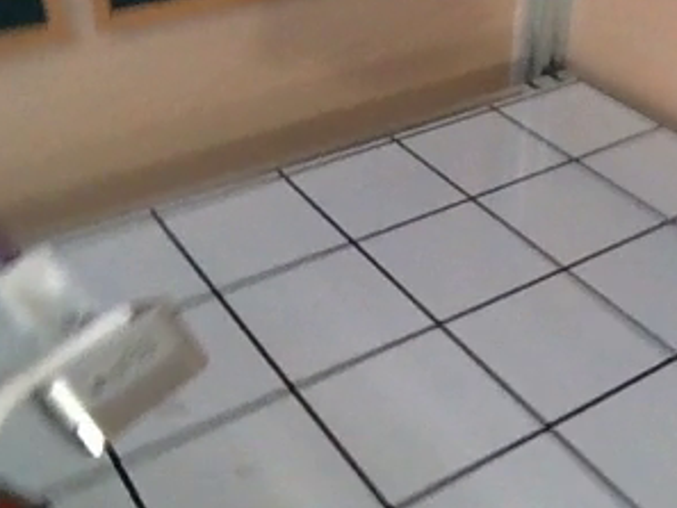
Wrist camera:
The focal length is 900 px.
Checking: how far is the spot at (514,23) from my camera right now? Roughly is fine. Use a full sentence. The z-distance from the camera to the spot at (514,23) is 33 in.
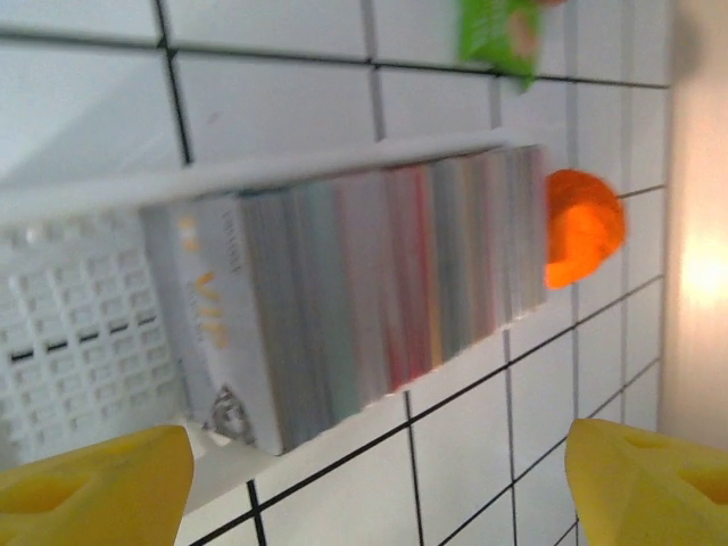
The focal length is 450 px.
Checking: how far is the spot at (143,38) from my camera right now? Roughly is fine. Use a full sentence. The z-distance from the camera to the spot at (143,38) is 6 in.
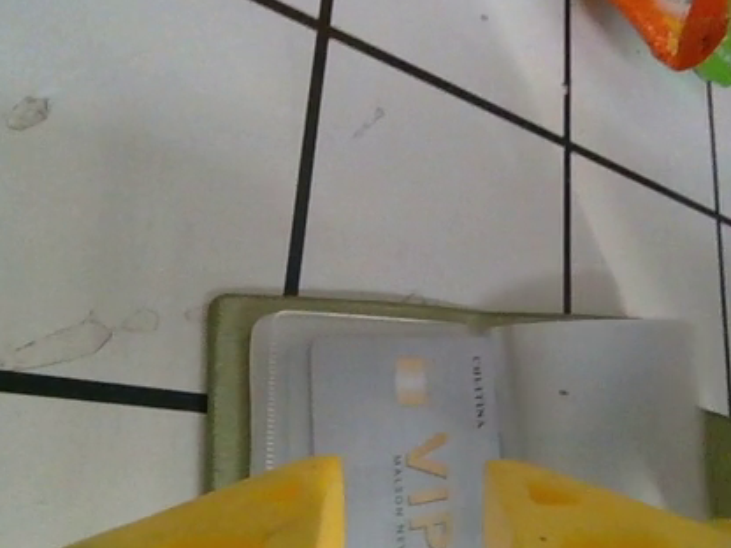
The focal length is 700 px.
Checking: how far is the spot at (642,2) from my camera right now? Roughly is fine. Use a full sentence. The z-distance from the camera to the spot at (642,2) is 9 in.
